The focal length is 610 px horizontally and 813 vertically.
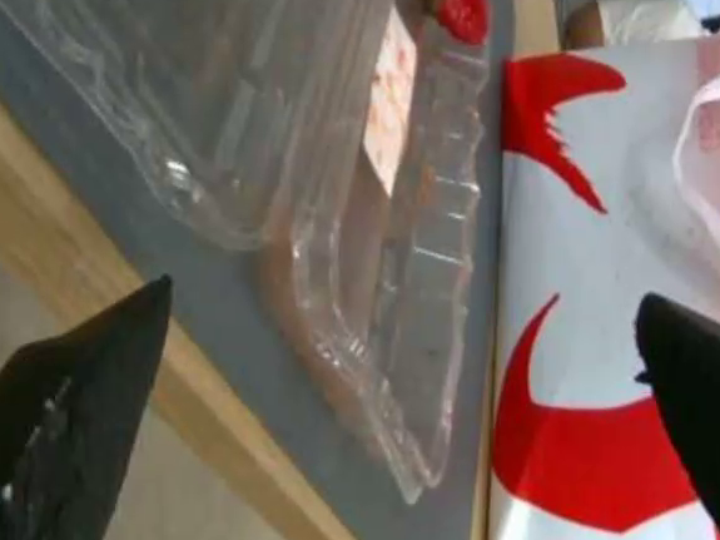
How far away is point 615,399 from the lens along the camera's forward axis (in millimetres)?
343

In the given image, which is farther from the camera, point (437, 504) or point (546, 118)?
point (546, 118)

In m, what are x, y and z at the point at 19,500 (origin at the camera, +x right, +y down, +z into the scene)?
(-0.045, 0.023, 0.078)

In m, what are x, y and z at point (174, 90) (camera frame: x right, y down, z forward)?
(-0.044, -0.032, 0.147)

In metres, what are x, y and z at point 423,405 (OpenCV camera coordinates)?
(0.022, 0.036, 0.214)

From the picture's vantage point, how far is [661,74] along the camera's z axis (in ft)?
1.309

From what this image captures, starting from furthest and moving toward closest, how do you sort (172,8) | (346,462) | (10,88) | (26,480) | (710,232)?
(710,232)
(346,462)
(172,8)
(10,88)
(26,480)

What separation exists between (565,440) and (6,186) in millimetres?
321

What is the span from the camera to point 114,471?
0.104 meters

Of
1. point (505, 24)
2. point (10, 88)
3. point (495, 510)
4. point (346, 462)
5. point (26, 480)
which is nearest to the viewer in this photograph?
point (26, 480)

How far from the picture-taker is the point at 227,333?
0.531ft

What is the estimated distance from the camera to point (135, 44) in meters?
0.137

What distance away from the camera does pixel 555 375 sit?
369 mm

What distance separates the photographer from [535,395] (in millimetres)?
376

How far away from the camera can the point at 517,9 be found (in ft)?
1.850

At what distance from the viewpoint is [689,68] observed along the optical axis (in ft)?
1.276

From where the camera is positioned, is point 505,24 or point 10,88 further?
point 505,24

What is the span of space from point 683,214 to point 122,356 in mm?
319

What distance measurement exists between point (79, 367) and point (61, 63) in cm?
4.5

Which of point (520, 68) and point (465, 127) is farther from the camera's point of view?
point (520, 68)

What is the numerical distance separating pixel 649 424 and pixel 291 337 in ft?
0.768

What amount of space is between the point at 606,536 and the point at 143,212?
0.308m

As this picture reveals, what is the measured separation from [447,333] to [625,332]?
16.7 cm
